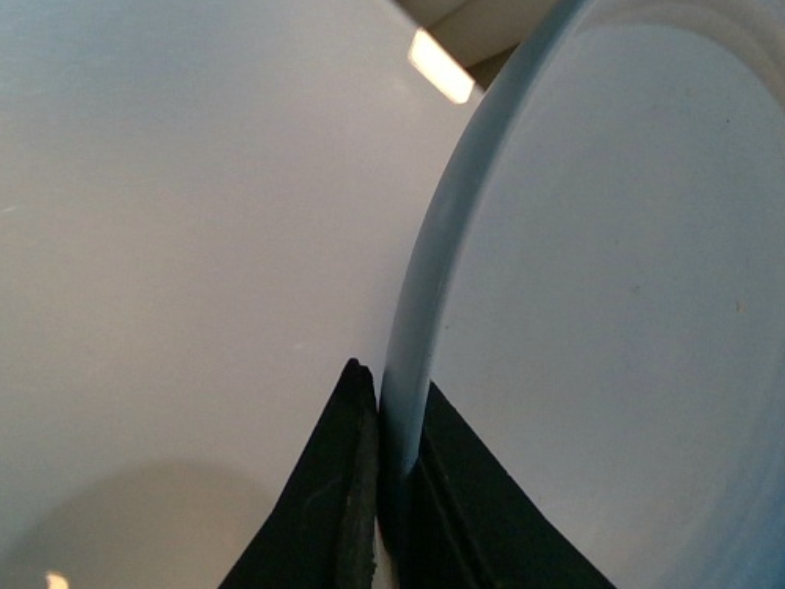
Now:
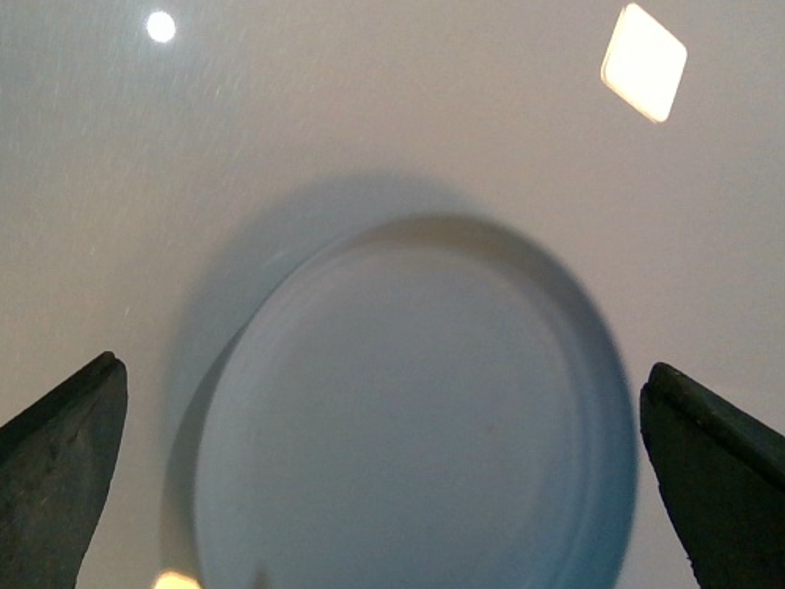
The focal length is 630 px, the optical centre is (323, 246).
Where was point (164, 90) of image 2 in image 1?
out of view
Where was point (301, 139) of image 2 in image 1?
out of view
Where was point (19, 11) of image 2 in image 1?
out of view
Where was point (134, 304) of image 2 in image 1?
out of view
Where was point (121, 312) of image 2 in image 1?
out of view
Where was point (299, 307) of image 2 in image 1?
out of view
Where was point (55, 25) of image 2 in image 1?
out of view
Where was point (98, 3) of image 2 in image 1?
out of view
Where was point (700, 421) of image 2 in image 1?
on the gripper
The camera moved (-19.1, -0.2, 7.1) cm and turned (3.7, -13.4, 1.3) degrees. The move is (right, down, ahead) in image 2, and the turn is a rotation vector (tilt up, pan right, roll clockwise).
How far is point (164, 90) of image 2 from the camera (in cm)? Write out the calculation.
In image 1: out of view, so can't triangulate
Depth by eye ≈ 24.0 cm
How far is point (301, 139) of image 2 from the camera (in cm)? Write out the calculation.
In image 1: out of view, so can't triangulate
Depth by eye ≈ 25.8 cm
